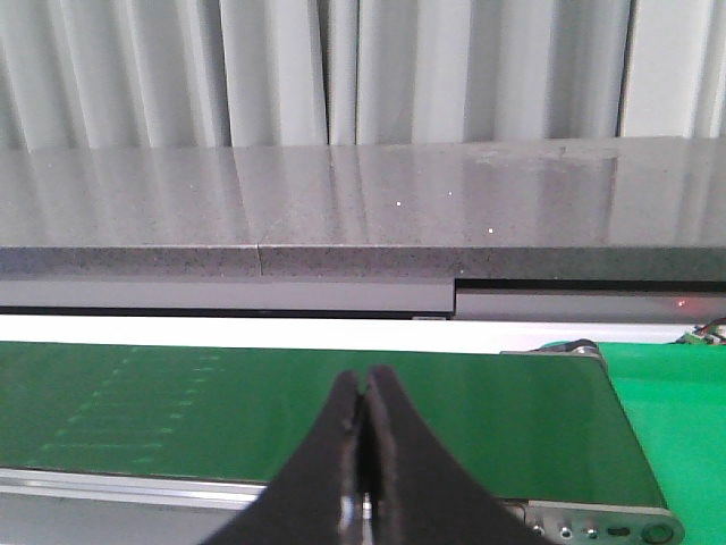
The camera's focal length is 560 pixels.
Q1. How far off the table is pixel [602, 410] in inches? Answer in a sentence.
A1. It's 0.0 inches up.

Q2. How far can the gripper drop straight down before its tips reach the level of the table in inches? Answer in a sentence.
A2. I'd estimate 7.3 inches.

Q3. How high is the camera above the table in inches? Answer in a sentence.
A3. It's 10.4 inches up.

